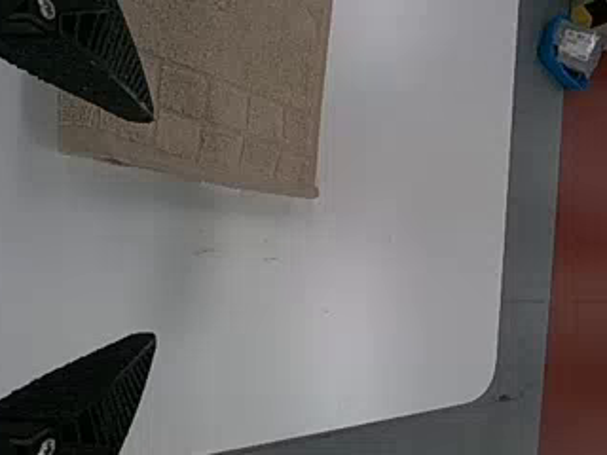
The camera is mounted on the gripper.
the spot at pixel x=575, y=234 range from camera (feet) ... 6.6
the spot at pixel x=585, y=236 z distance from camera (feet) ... 6.7
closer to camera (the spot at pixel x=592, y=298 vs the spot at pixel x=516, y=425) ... spot at pixel x=516, y=425
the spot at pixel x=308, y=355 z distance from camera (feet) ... 1.1
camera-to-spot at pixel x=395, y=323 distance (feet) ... 1.2
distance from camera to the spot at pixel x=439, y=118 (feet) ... 1.3
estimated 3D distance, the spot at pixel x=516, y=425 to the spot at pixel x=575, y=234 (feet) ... 3.2
